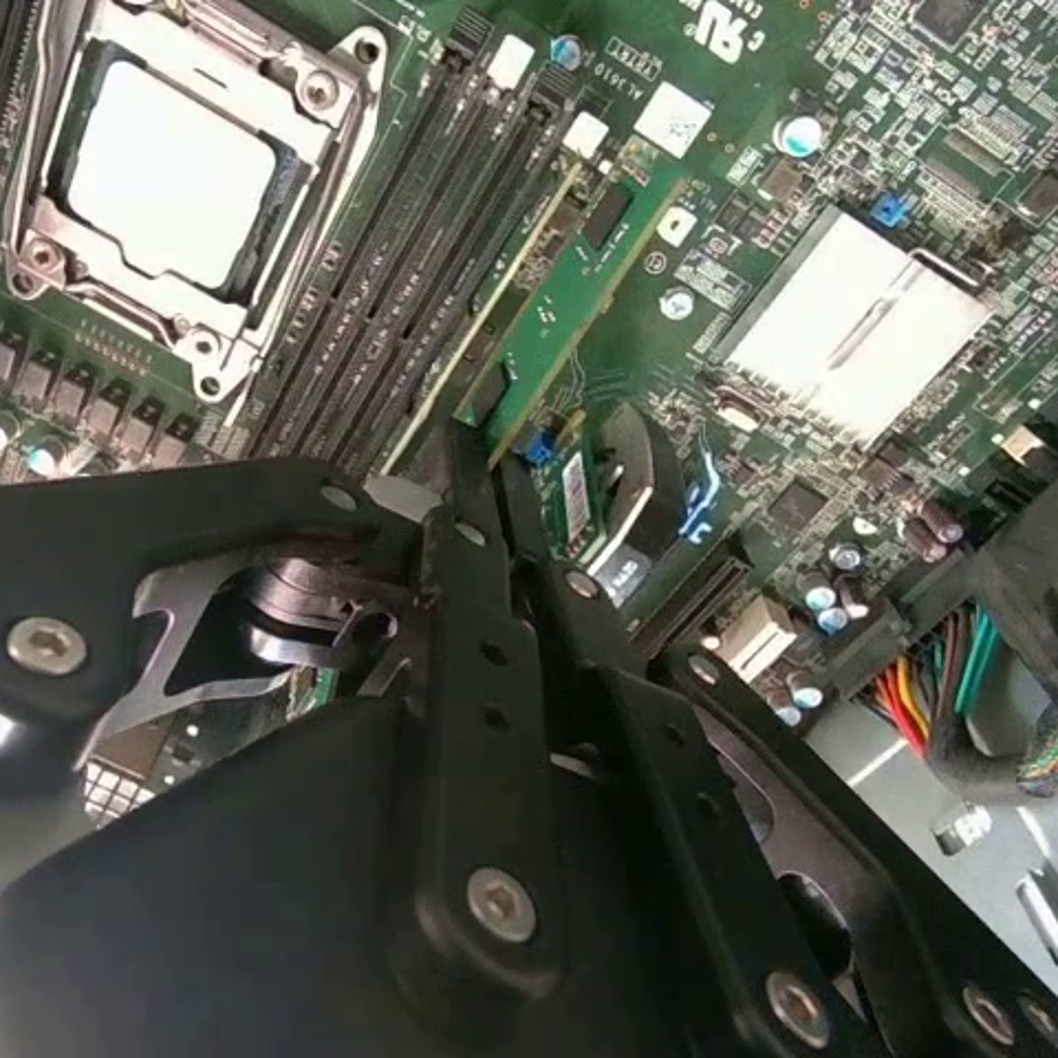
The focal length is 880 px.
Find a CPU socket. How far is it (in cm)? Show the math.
Pixel: (206, 142)
Opposite edges: (58, 101), (328, 233)
Span in the image = sqrt((328 - 58)^2 + (233 - 101)^2) = 301 px
Actual span: about 6.9 cm
Depth = focal length * actual span / span in the image = 880 * 6.9 / 301 = 20.2 cm
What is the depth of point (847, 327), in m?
0.201
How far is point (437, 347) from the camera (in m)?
0.225
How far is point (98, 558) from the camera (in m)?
0.086
